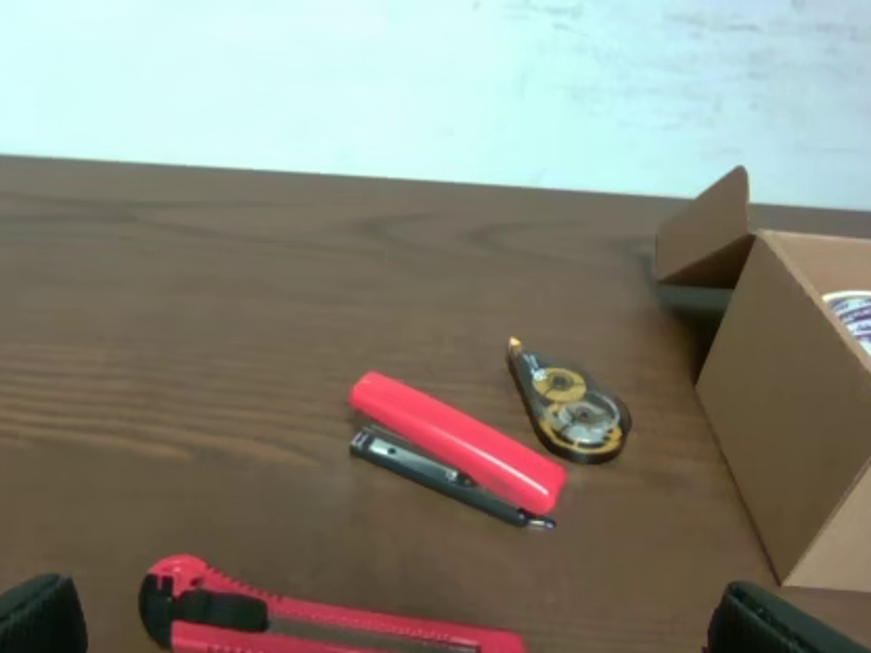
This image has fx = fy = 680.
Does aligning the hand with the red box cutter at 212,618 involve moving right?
no
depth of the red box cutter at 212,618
approx. 24.6 centimeters
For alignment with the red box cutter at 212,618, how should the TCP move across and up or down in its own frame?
left 6.5 centimeters; down 11.4 centimeters
